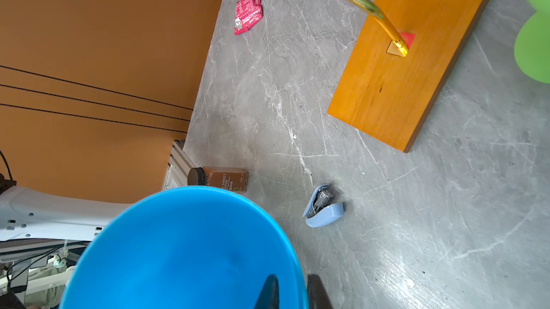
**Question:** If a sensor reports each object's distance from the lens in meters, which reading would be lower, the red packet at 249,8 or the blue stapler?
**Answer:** the blue stapler

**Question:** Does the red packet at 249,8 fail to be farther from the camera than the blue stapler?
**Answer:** no

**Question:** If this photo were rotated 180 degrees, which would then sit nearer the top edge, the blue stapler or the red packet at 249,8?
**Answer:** the blue stapler

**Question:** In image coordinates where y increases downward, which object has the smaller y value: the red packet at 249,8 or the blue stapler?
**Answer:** the red packet

